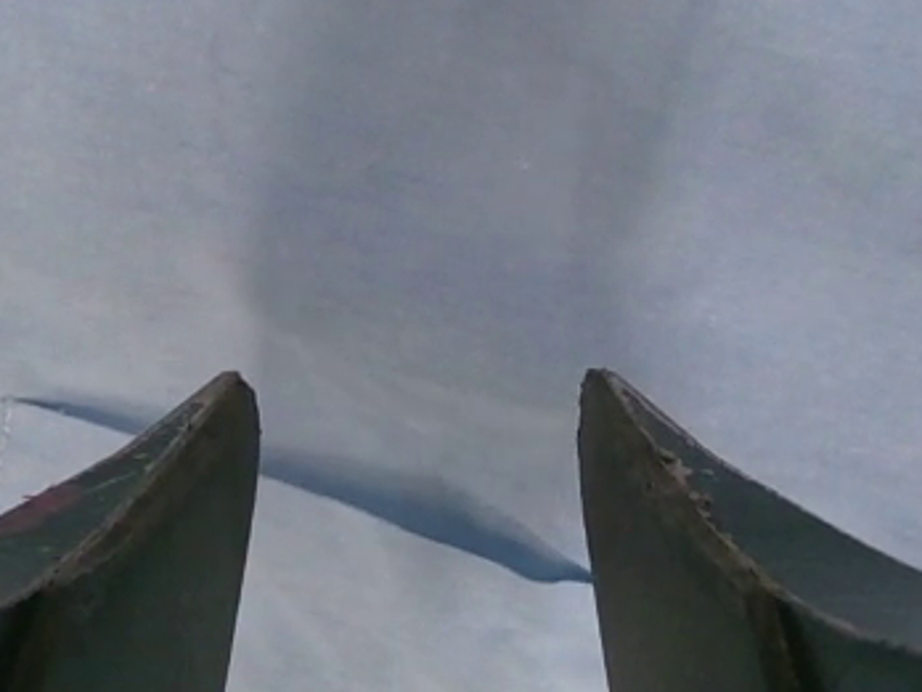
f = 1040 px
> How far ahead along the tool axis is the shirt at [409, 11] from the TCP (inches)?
1.7
